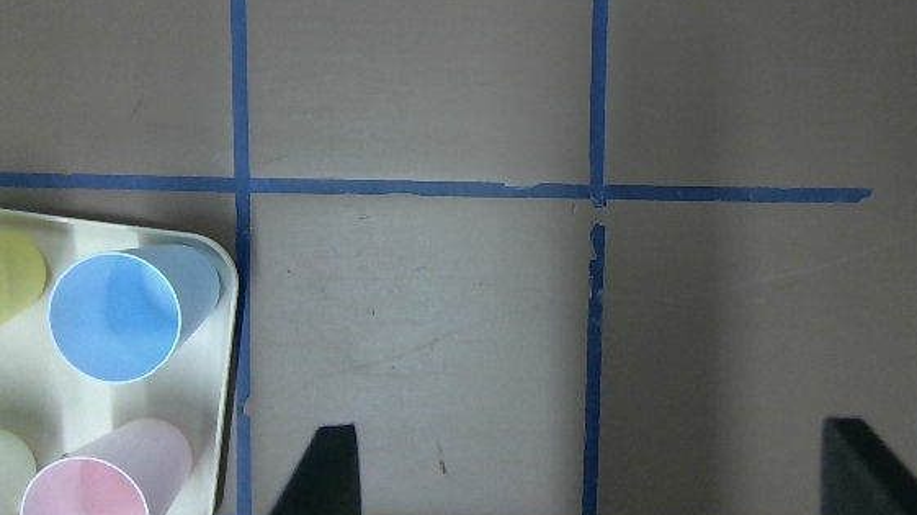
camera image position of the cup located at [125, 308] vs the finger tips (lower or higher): higher
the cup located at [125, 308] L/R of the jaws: left
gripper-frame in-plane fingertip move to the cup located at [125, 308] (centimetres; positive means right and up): -27, -7
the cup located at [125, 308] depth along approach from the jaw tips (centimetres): 31
